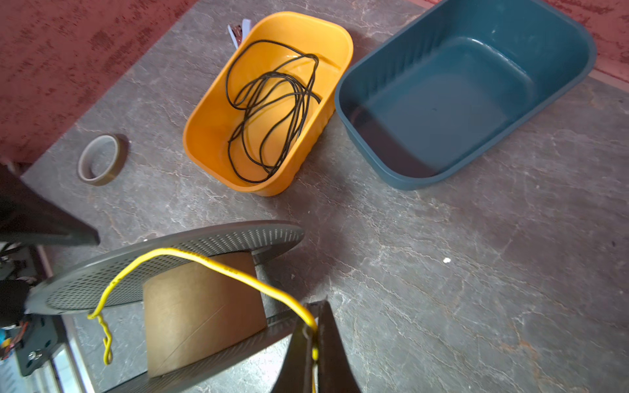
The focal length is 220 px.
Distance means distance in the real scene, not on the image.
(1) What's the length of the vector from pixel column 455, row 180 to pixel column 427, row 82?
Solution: 0.14 m
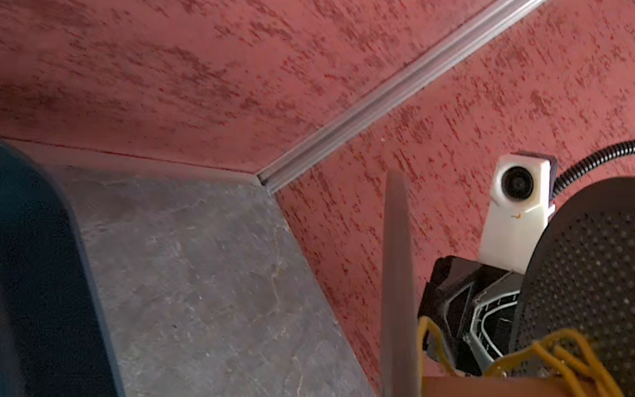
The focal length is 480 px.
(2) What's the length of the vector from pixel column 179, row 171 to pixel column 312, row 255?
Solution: 0.32 m
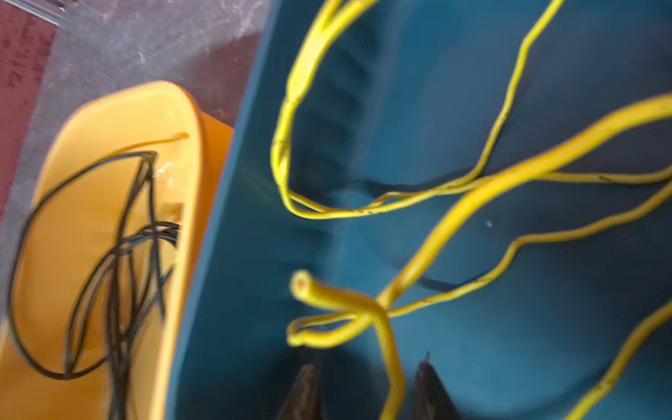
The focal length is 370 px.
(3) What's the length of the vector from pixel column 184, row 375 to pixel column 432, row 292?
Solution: 0.10 m
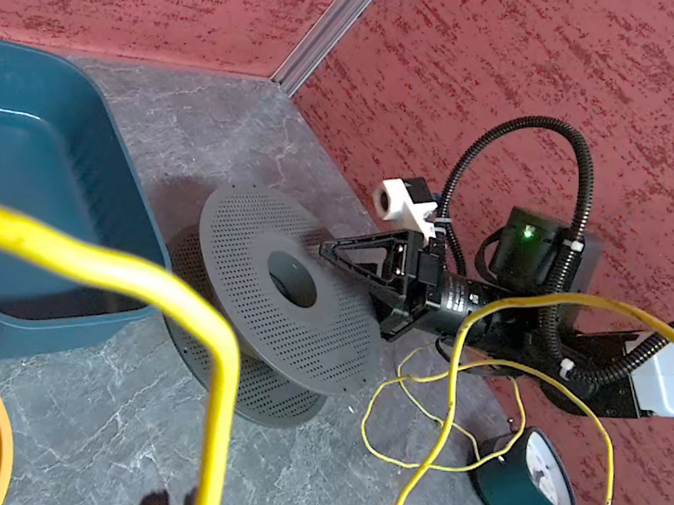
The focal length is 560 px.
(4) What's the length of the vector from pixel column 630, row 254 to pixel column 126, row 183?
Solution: 0.60 m
